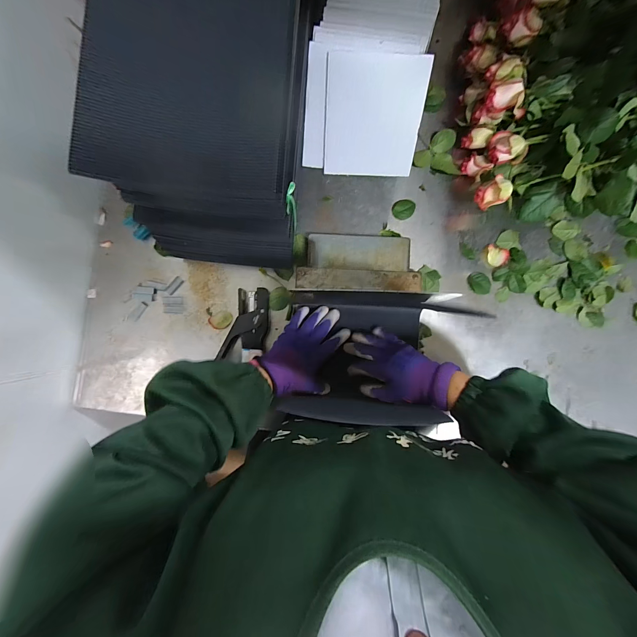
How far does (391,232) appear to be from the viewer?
1.744 ft

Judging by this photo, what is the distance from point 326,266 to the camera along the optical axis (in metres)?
0.507

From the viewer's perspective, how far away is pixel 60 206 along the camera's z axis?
1.465ft

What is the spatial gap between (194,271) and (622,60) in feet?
2.449

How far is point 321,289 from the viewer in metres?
0.504

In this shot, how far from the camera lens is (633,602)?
0.484 feet

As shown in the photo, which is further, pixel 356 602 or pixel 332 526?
pixel 332 526

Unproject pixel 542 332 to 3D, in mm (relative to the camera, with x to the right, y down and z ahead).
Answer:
(412, 26, 533)

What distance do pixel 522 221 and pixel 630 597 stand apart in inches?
21.68

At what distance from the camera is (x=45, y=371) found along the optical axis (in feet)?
1.447

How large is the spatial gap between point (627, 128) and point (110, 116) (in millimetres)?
768

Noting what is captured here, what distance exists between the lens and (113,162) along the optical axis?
0.315 m

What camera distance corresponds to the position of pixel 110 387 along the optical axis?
1.649 feet

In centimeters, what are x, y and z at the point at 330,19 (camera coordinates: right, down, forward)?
(1.7, -42.9, 41.5)

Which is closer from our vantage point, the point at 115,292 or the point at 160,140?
the point at 160,140

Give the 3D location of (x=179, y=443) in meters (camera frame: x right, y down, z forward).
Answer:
(-0.138, 0.124, 0.289)

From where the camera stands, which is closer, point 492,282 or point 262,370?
point 262,370

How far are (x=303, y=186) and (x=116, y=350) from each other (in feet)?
1.439

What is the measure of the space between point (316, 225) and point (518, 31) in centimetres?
40.5

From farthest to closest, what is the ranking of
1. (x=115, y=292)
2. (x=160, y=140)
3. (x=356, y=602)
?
1. (x=115, y=292)
2. (x=160, y=140)
3. (x=356, y=602)

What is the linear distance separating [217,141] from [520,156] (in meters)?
0.476

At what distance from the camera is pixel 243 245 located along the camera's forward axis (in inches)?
17.90

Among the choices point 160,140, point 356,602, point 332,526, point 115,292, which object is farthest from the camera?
point 115,292
